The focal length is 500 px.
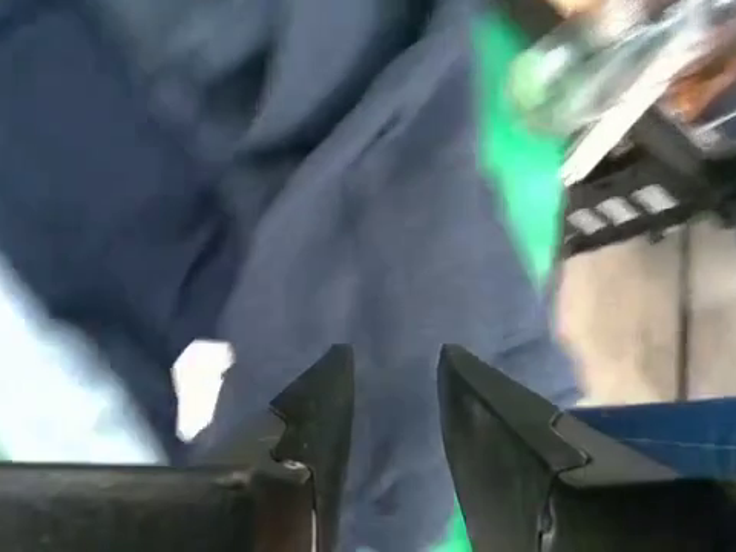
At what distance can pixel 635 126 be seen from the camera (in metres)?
0.548

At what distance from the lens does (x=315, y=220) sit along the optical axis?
0.217 metres

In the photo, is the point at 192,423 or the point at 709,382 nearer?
the point at 192,423

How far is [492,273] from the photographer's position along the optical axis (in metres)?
0.217

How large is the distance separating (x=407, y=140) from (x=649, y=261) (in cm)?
225.8

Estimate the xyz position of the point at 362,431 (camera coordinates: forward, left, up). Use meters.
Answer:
(0.195, 0.002, -0.061)

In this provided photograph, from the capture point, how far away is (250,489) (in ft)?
0.117

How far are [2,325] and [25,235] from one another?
3.7cm

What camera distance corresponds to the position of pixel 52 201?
193mm

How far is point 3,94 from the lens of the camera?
0.630ft

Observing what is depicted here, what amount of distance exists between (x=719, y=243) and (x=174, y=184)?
9.686 ft

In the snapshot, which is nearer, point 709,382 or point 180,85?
point 180,85

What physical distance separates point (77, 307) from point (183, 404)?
5.7cm

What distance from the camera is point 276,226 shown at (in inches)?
8.33

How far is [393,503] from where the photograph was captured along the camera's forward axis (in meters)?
0.191

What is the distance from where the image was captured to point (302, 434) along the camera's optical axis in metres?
0.065

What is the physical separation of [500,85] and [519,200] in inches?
4.34

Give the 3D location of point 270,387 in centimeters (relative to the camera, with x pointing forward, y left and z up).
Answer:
(19.5, 3.9, -4.4)

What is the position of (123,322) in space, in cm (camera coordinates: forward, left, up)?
(19.6, 10.0, -1.9)

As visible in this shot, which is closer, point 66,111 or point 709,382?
point 66,111

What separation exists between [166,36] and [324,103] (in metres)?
0.085
